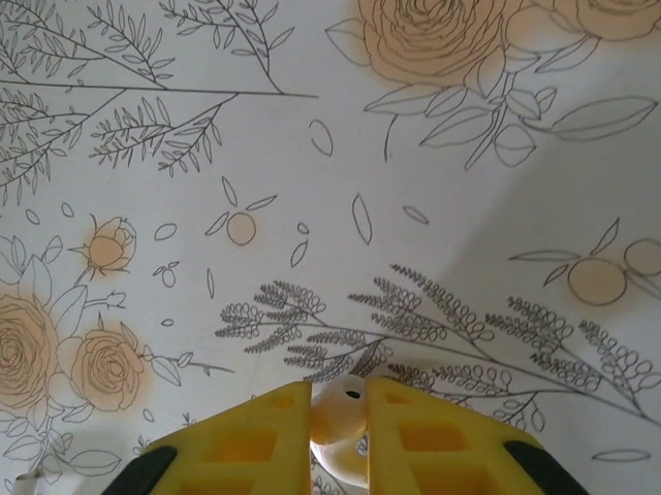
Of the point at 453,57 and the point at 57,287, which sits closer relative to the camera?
the point at 453,57

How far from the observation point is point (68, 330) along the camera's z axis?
13.2 centimetres

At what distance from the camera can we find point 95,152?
0.130 m

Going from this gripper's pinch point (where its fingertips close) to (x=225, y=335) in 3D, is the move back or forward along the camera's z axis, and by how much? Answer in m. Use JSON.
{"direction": "forward", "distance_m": 0.023}

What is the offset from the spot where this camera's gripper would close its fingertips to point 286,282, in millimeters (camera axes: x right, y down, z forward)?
(-14, -26, 17)

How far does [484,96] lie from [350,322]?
65 mm

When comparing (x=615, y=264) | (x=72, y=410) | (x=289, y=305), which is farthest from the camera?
(x=72, y=410)

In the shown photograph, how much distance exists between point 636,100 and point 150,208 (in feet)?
0.426

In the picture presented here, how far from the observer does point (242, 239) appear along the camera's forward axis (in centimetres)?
11.5

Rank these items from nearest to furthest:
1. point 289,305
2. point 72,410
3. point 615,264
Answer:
point 615,264 → point 289,305 → point 72,410

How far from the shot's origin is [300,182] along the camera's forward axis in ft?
0.360

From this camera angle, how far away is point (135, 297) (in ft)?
0.410

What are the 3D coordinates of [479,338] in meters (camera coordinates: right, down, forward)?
(0.035, 0.022, 0.097)

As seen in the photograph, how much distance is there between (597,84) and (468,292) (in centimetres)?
5.5

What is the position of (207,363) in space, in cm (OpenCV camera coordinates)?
(-3.7, 3.4, 11.8)

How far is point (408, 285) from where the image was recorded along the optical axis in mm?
101

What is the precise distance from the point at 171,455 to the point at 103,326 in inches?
3.28

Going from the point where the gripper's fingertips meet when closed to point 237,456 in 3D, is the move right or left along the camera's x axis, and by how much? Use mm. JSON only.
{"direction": "left", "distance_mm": 19}

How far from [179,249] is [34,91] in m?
0.080

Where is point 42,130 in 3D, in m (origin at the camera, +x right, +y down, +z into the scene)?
(-0.099, -0.040, 0.136)

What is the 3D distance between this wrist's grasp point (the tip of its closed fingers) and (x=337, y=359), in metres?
0.015

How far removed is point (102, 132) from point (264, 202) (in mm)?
63

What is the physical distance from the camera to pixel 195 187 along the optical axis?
119 millimetres

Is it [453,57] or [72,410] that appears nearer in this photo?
[453,57]

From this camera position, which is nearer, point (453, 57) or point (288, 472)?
point (288, 472)

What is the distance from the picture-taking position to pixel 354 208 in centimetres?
10.6

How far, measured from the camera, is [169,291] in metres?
0.121
